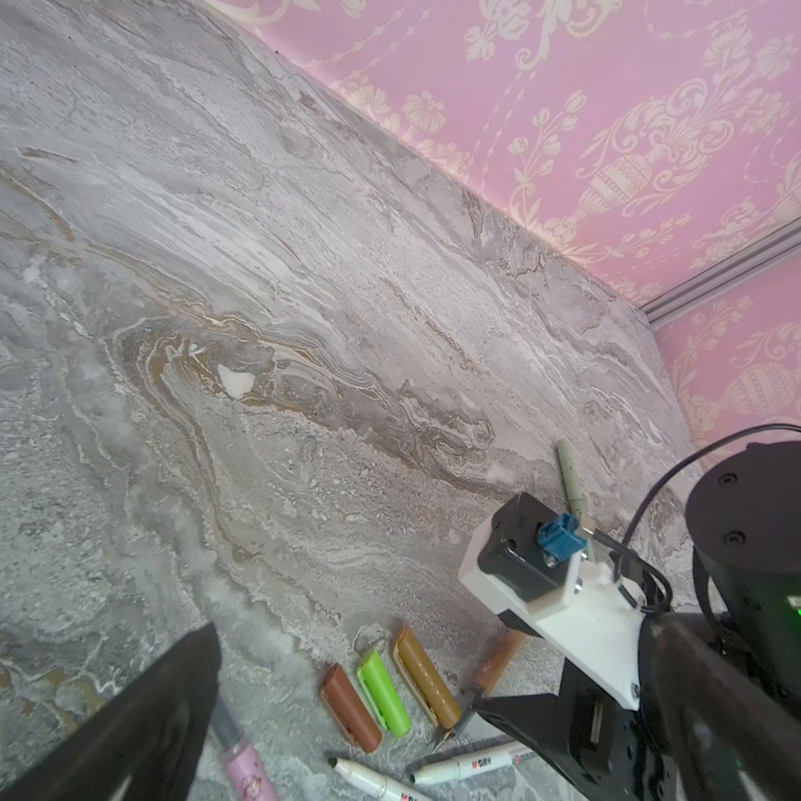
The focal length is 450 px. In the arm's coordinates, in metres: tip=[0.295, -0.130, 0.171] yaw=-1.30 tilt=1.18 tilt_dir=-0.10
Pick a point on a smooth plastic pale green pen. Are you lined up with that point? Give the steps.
Smooth plastic pale green pen: pixel (372, 677)
Spot straight below the gripper: (196, 677)
Offset right in the image ≈ 0.086 m
Offset up in the image ≈ 0.002 m
Image right, in the arm's axes = (cos(yaw), sin(yaw)) = (cos(-1.30), sin(-1.30)) = (0.267, -0.964)
Image up, in the arm's axes = (-sin(yaw), cos(yaw)) = (0.964, 0.267)
Move = offset right · image right + offset up · image up = 0.086 · (0.267, -0.964) + 0.002 · (0.964, 0.267) = (0.025, -0.082) m
New position = tip + move = (0.295, -0.130) + (0.025, -0.082) = (0.320, -0.212) m
Distance to move = √(0.025² + (-0.082)²) = 0.086 m
Lined up (within 0.02 m)? 0.086 ≥ 0.02, so no
